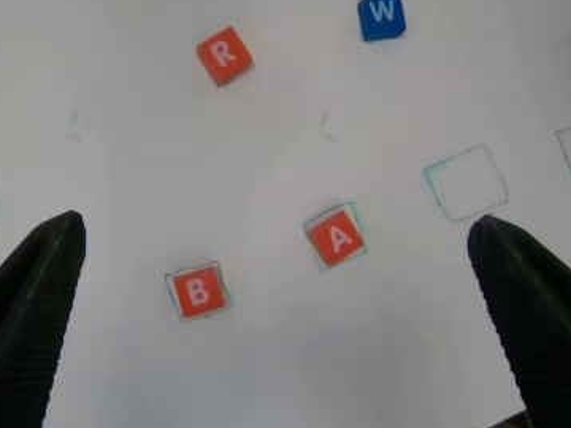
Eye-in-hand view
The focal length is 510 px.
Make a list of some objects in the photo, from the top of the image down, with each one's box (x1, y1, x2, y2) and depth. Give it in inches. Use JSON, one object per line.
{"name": "red letter block", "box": [197, 27, 252, 86], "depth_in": 14.3}
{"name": "red letter block", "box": [305, 203, 366, 268], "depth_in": 14.6}
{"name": "red letter block", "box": [167, 262, 230, 322], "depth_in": 14.1}

